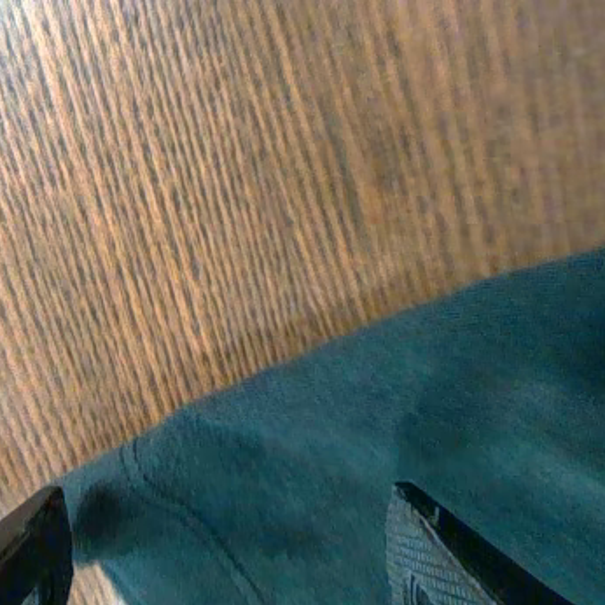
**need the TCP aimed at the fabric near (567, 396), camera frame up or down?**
Up

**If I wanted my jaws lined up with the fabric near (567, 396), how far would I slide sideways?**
57 millimetres to the right

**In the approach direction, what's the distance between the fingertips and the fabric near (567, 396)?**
8 millimetres

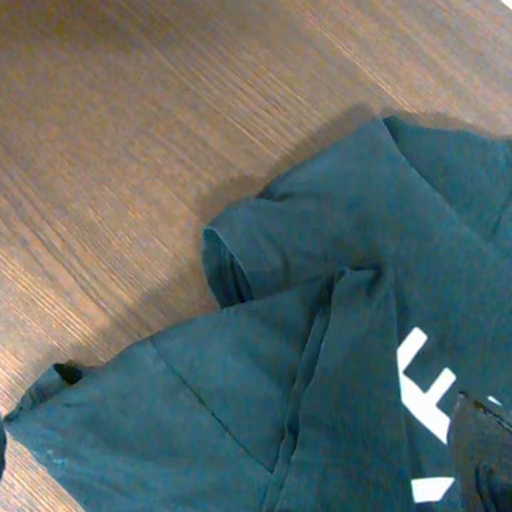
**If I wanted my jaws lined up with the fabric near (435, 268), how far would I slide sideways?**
147 millimetres to the right

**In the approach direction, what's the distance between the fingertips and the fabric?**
219 millimetres

